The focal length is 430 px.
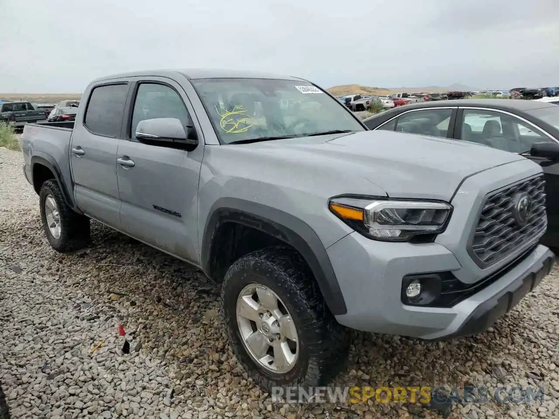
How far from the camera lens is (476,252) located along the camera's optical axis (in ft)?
6.69

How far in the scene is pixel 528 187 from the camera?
97.4 inches

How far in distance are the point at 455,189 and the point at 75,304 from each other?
3.19m

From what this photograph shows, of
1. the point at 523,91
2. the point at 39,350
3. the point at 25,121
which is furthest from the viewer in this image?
the point at 523,91

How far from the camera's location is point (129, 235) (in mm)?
3707

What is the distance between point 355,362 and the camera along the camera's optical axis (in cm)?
281

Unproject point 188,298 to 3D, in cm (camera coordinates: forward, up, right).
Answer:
(370, -77, -79)

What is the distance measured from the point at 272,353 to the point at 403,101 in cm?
3612

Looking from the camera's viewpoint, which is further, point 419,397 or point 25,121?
point 25,121

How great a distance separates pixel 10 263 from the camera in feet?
15.3

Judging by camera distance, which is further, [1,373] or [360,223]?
[1,373]

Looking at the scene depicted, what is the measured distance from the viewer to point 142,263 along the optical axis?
4488 mm

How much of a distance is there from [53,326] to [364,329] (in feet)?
8.31

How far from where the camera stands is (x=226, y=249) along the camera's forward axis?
9.05 feet

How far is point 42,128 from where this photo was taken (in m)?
4.81

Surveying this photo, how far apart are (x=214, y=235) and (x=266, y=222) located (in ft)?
1.60

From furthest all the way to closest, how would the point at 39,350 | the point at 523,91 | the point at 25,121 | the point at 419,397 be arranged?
the point at 523,91, the point at 25,121, the point at 39,350, the point at 419,397

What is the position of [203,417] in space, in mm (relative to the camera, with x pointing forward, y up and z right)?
(2377, -1155, -422)

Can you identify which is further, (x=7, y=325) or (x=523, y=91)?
(x=523, y=91)

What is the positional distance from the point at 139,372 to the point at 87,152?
2123 mm

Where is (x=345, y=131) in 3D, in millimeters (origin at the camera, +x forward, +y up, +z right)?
(3357, 613, 518)

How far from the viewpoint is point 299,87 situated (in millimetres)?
3629

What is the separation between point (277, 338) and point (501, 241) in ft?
4.24
